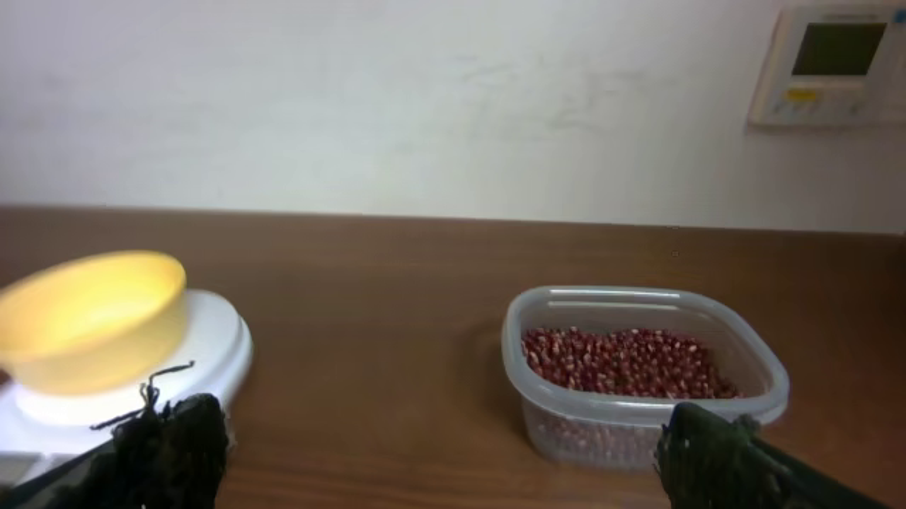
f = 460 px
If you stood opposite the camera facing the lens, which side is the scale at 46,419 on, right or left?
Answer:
Right.
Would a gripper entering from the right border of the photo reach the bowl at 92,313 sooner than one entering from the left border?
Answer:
No.
